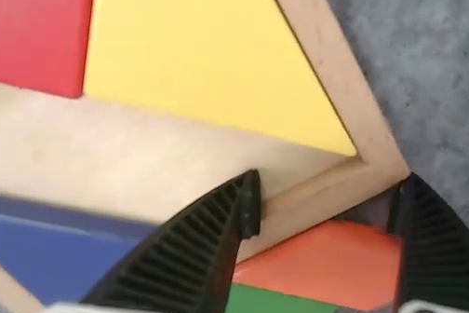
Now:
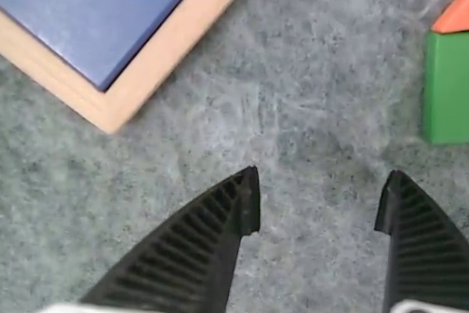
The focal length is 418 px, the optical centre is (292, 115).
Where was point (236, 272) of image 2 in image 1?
out of view
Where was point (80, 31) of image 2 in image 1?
out of view
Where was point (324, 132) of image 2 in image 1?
out of view
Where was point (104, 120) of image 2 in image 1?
out of view
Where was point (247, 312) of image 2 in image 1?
out of view
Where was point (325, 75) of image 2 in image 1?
hidden
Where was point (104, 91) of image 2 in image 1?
out of view
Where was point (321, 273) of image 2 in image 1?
out of view
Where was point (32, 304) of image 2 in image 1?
out of view
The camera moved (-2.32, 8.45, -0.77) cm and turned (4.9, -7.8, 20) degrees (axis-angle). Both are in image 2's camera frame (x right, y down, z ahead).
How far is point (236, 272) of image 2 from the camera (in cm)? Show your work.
In image 1: out of view, so can't triangulate
Depth by eye ≈ 15.5 cm
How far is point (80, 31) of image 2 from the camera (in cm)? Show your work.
In image 1: out of view, so can't triangulate
Depth by eye ≈ 12.0 cm
